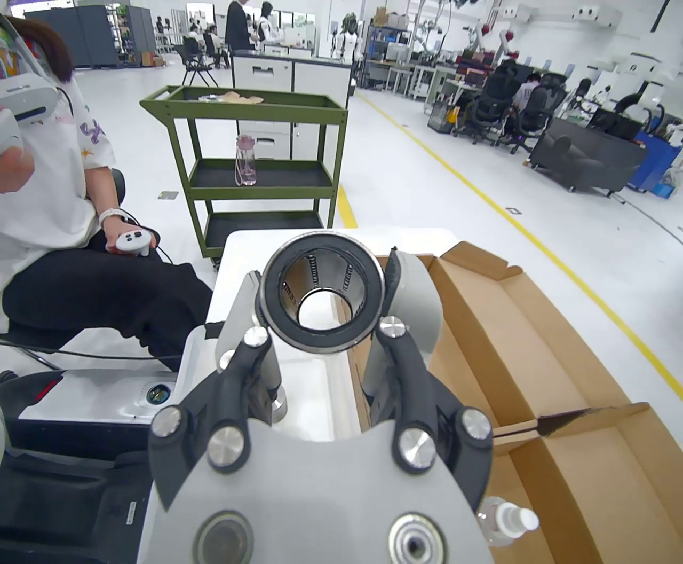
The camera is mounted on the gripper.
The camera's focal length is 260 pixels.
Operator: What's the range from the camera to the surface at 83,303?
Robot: About 1.5 feet from the camera.
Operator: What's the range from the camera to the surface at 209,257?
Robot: About 4.1 feet from the camera.
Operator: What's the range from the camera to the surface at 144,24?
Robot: About 13.6 feet from the camera.
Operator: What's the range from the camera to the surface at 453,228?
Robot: About 5.9 feet from the camera.
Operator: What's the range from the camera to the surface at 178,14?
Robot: About 14.1 feet from the camera.
